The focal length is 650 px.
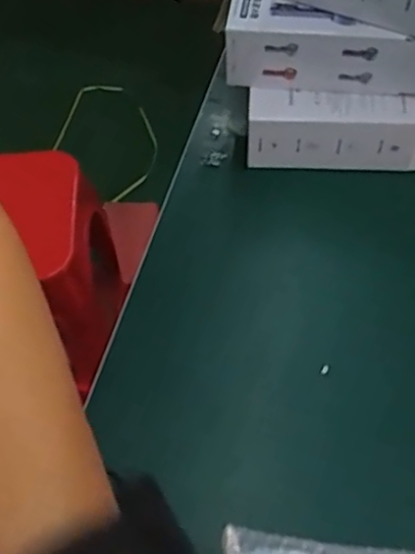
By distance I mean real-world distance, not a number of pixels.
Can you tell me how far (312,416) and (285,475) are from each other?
74mm

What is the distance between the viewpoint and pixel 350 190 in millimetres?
683

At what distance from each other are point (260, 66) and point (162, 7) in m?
1.39

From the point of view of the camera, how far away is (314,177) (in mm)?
689

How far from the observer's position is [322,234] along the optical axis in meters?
0.72

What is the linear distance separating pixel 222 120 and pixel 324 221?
155mm

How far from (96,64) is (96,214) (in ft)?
3.27

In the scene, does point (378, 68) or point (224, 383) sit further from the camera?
point (224, 383)

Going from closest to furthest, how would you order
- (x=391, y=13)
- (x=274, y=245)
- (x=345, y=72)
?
1. (x=391, y=13)
2. (x=345, y=72)
3. (x=274, y=245)

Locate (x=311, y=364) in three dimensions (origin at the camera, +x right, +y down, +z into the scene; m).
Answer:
(0.118, 0.097, 0.780)

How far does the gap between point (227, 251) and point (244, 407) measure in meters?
0.18

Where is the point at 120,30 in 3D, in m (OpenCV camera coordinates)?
(-0.273, -0.775, 1.967)

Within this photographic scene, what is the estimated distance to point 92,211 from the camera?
120.2 centimetres

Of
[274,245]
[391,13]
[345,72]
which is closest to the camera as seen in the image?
[391,13]

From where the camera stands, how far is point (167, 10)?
186.5 cm

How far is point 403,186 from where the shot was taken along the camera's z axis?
0.67m

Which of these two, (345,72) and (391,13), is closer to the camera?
(391,13)

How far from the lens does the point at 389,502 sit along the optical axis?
0.75 m

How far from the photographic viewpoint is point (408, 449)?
2.454ft

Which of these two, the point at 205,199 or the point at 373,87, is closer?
the point at 373,87

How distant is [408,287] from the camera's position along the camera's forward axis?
710mm

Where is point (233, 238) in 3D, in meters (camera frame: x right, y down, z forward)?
(0.030, -0.047, 0.764)

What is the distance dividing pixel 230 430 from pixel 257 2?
0.49m
